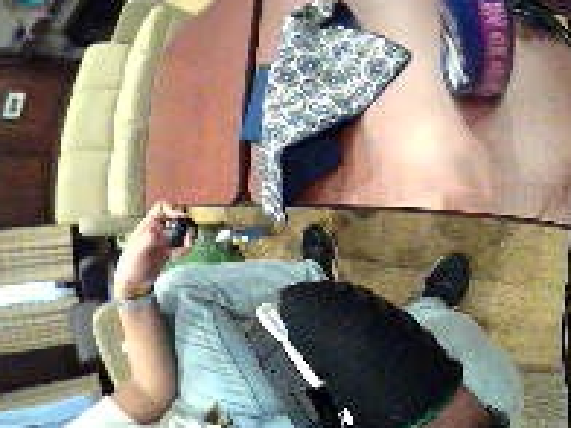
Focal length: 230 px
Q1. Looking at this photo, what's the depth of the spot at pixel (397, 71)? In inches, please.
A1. about 10.4 in

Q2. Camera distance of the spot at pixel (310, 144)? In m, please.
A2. about 0.308 m

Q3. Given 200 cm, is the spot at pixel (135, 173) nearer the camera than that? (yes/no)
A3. yes

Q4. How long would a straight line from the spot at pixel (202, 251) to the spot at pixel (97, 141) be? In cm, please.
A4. about 140.4 cm

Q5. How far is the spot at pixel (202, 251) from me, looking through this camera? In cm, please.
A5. about 86.3 cm

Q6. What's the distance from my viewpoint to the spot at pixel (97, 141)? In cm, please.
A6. about 136.5 cm

